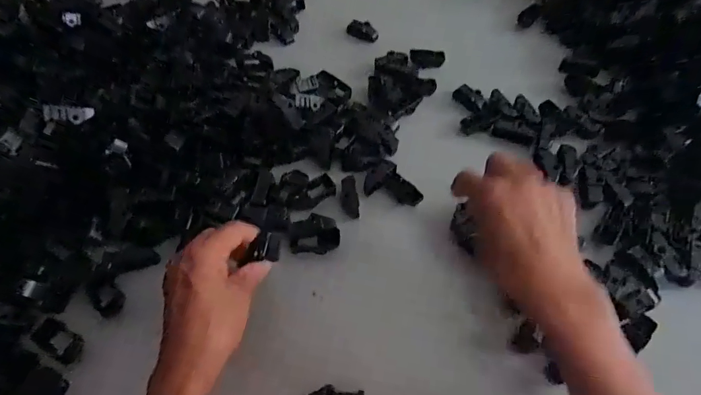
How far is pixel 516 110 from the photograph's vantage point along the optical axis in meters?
0.466

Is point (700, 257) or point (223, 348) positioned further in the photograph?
point (700, 257)

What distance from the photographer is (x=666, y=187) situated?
402mm

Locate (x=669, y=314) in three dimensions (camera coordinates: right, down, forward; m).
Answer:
(0.275, 0.101, 0.343)

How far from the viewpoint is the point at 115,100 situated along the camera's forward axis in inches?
17.59

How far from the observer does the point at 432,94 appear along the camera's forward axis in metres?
0.495

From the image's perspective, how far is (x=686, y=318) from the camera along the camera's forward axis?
0.340 metres

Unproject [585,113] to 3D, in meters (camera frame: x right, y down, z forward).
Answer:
(0.273, -0.098, 0.462)

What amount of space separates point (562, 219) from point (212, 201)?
0.323 m

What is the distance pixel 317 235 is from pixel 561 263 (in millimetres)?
218

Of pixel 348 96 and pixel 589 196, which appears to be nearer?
pixel 589 196

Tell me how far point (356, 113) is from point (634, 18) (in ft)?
1.211

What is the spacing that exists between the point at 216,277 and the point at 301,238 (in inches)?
4.55

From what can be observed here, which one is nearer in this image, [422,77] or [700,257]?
[700,257]

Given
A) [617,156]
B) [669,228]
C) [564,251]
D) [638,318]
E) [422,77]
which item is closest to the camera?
[564,251]

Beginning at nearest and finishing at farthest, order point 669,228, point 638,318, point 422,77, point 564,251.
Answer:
point 564,251 → point 638,318 → point 669,228 → point 422,77

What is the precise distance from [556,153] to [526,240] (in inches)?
8.21

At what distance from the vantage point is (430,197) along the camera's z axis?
0.414m

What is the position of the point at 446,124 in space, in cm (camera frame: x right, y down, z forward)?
(11.2, -8.5, 46.5)

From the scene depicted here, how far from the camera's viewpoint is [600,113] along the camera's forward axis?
1.524 feet

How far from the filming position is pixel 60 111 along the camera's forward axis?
40.6 cm

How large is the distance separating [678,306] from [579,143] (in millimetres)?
182

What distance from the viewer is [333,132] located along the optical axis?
0.461m
